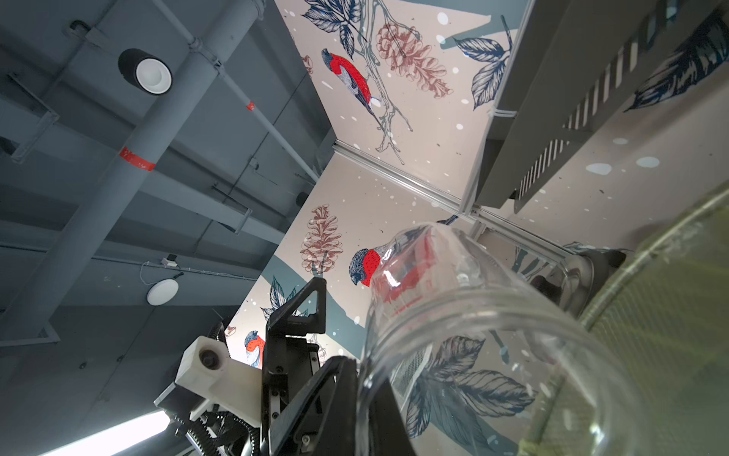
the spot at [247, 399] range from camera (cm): 23.3
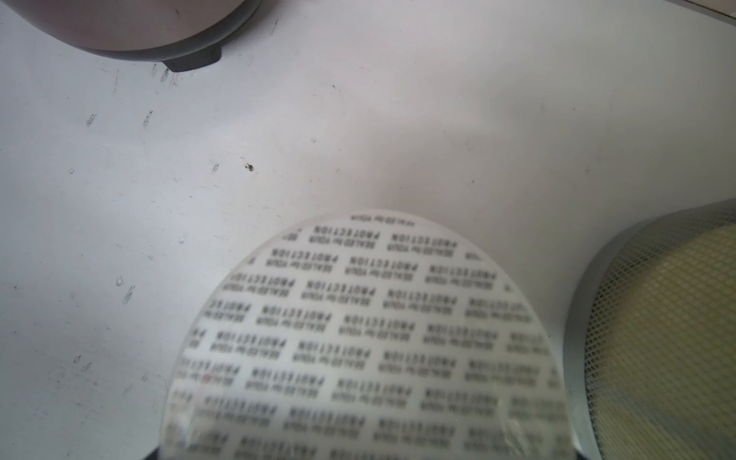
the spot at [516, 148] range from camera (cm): 19.7
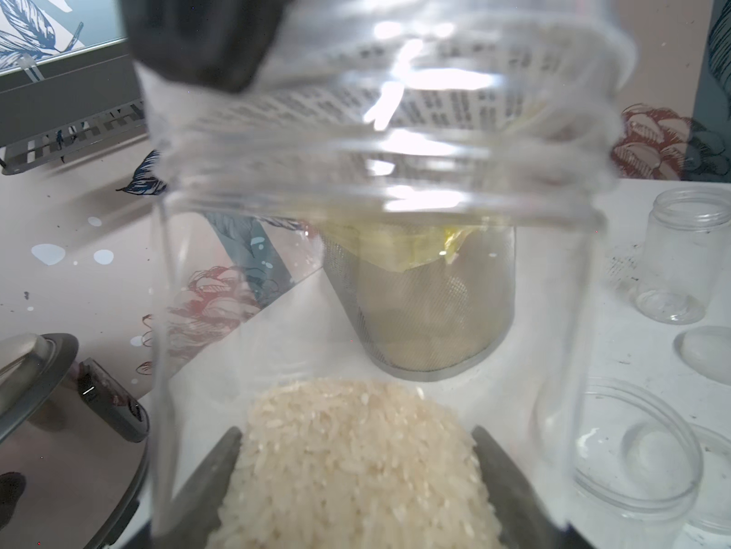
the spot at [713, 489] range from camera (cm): 22.9
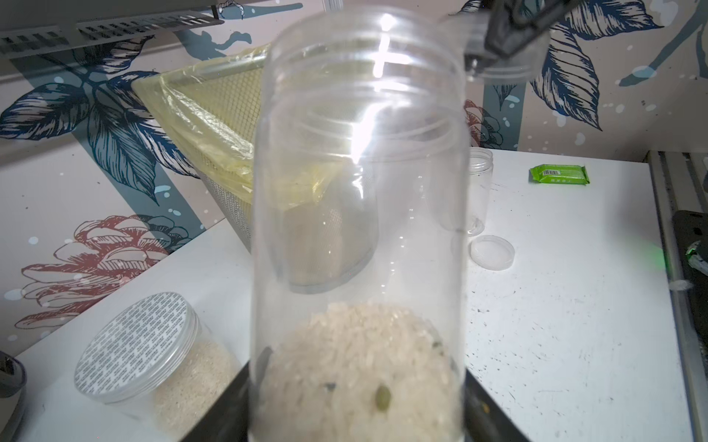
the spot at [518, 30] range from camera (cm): 11.6
